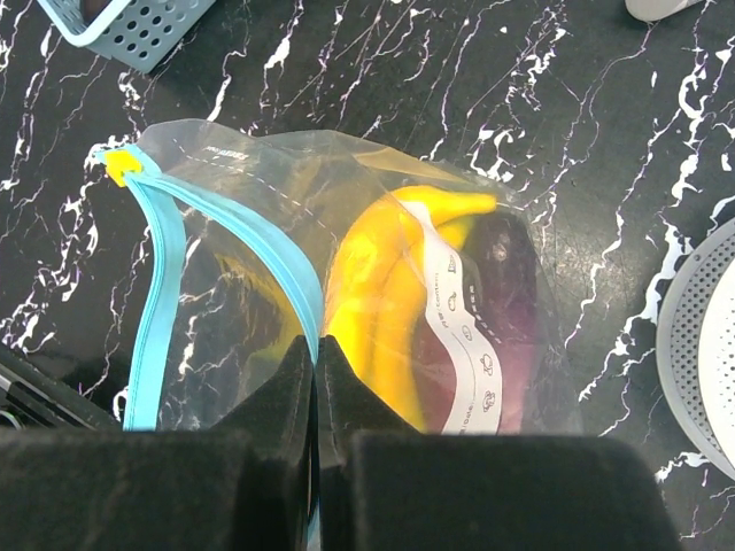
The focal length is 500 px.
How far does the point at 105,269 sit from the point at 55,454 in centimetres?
45.2

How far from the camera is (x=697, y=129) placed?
0.34 m

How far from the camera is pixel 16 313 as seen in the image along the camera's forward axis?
45.0 centimetres

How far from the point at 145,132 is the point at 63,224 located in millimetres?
121

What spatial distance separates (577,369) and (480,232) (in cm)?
14.0

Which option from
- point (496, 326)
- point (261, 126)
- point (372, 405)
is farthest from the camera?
point (261, 126)

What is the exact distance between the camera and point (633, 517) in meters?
0.03

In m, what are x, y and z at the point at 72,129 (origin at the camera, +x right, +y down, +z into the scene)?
(-0.273, -0.136, 0.437)

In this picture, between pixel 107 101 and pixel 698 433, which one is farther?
pixel 107 101

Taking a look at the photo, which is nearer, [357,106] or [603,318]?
[603,318]

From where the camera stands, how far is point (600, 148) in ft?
1.14

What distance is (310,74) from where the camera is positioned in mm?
390

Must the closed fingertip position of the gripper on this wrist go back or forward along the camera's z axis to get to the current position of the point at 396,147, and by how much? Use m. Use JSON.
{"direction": "forward", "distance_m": 0.227}

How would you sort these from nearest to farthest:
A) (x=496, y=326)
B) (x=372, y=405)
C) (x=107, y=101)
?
(x=372, y=405)
(x=496, y=326)
(x=107, y=101)

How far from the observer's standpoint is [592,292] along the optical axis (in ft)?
1.14

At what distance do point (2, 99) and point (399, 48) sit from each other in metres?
0.39

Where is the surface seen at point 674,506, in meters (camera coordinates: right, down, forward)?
(0.198, 0.150, 0.337)

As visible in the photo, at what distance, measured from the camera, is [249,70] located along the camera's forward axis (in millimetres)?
400

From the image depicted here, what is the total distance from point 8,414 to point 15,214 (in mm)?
191

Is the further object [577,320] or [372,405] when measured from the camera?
[577,320]

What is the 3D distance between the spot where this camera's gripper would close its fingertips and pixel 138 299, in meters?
0.33

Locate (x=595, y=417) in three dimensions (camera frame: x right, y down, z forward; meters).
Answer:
(0.152, 0.095, 0.347)

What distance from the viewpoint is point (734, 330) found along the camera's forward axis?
0.27 metres

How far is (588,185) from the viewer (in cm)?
34.9

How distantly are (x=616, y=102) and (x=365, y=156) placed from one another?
17.1cm

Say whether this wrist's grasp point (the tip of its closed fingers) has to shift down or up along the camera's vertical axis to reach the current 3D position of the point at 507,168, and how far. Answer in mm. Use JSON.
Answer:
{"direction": "up", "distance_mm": 96}

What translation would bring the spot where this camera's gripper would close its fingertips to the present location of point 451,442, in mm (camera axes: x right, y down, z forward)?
(22, -9, -113)
